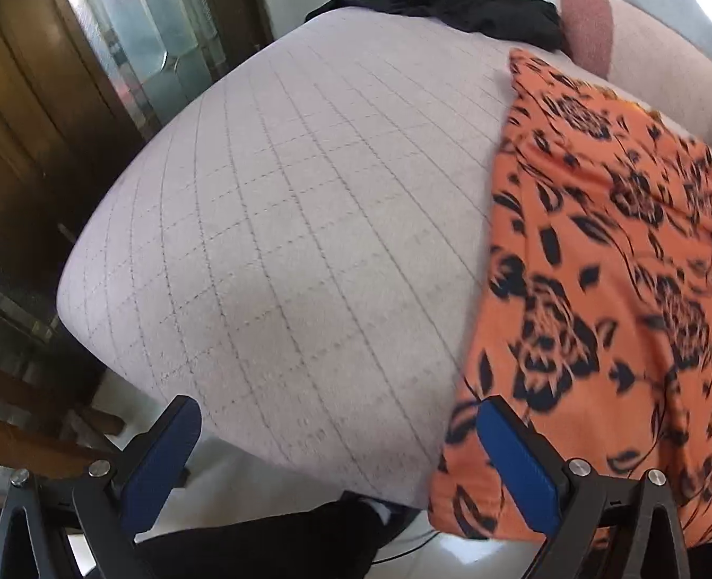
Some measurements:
What's the depth of the quilted bed at x=284, y=215 in this frame? Use meters. Answer 'n/a' if you can't see it.
0.202
What's the distance from my viewpoint to the spot at pixel x=399, y=315? Use meters.
0.166
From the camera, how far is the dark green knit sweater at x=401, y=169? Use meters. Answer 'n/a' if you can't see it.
n/a
